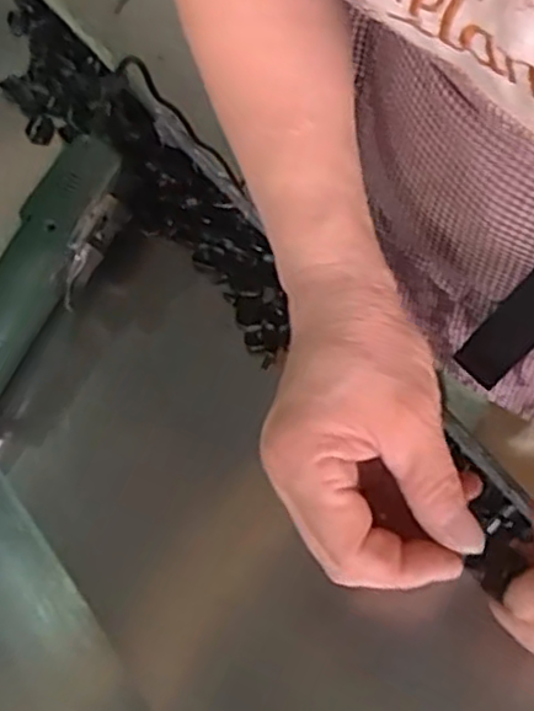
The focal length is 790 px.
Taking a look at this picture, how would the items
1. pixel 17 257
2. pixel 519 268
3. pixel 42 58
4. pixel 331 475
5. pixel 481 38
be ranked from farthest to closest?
pixel 42 58 → pixel 17 257 → pixel 519 268 → pixel 331 475 → pixel 481 38

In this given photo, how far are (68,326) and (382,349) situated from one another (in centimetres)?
25.2

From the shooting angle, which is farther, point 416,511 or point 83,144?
point 83,144

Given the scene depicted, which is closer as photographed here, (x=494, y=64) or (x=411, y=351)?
(x=494, y=64)

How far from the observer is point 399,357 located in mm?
302

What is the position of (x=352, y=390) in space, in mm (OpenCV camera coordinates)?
(32, 13, 295)

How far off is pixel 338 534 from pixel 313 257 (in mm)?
107

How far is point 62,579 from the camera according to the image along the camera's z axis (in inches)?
85.76

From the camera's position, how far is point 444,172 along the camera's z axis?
1.210 ft

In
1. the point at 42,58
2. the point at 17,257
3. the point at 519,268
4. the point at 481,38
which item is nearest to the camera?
the point at 481,38

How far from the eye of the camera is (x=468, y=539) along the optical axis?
30.0cm

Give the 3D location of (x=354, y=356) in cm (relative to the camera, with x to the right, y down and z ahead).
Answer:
(3.3, 0.0, 29.8)

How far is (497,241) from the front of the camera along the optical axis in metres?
0.367

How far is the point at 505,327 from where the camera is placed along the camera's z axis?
1.411 ft

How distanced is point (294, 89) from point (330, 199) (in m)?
0.050

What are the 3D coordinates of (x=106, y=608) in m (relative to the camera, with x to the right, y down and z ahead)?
(-0.433, 0.682, 2.277)

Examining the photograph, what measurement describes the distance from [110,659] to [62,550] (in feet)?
1.132

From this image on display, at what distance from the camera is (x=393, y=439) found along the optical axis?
0.297 meters

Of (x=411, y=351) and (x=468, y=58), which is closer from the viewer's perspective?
(x=468, y=58)

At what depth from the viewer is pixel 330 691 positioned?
1319 millimetres

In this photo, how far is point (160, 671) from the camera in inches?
93.80

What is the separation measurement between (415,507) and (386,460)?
20mm

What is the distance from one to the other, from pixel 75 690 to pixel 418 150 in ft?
6.944
